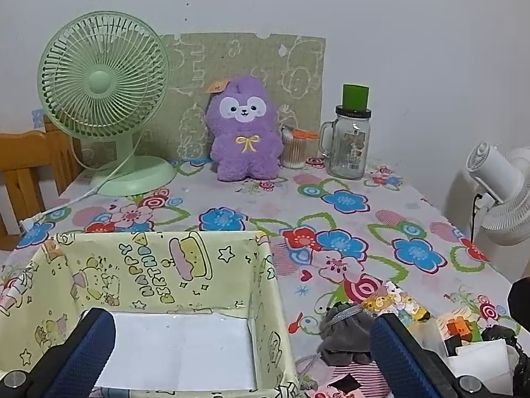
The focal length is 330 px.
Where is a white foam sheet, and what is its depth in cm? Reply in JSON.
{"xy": [160, 350], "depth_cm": 26.7}
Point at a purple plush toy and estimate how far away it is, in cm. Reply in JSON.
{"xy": [242, 114], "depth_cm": 60.7}
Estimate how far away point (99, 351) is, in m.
0.10
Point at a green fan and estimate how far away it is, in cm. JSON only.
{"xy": [104, 71], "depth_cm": 42.1}
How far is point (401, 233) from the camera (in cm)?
45.6
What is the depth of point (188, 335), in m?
0.28
